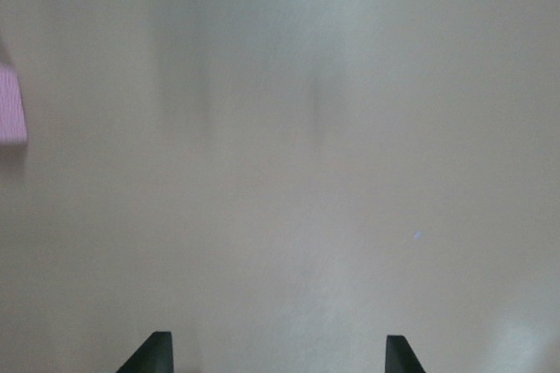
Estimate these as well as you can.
The purple block located at [13, 132] appears at a camera distance of 0.317 m.
To bring the jaws onto the purple block located at [13, 132] vertically in the wrist view, the gripper should travel 0.122 m up.
To reach the purple block located at [13, 132], the hand has to go left.
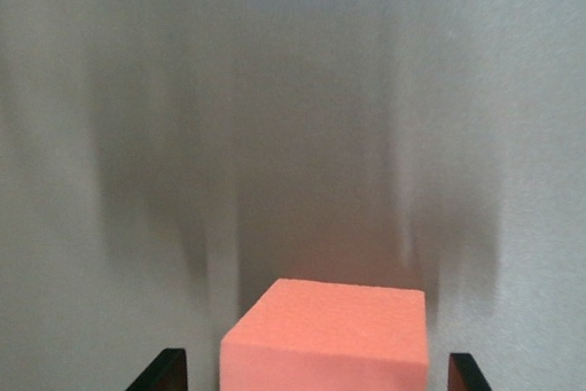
The orange block located at [323, 362] appears at a camera distance of 0.117 m.
To bring the jaws onto the orange block located at [323, 362] vertically in the wrist view, the gripper should travel 0.025 m up.
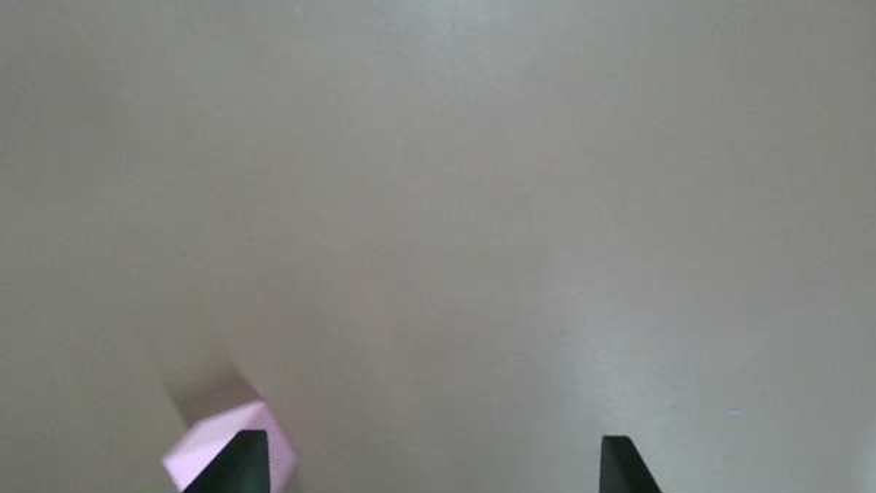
The pink block located at [201, 442] appears at a camera distance of 0.438 m.
